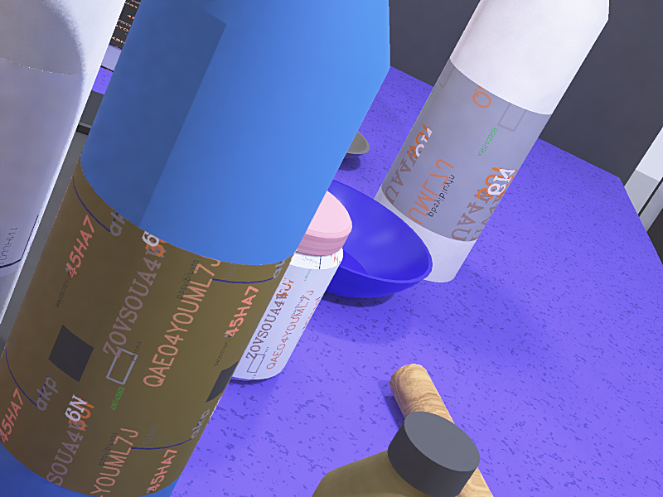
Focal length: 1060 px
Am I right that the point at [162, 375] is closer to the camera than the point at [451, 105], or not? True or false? True.
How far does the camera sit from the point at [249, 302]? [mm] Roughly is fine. 385
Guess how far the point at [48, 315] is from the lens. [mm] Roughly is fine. 387
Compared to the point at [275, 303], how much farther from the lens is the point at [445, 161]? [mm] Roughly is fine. 223
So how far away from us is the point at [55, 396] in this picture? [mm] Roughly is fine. 391
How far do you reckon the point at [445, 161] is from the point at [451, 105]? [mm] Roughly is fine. 42
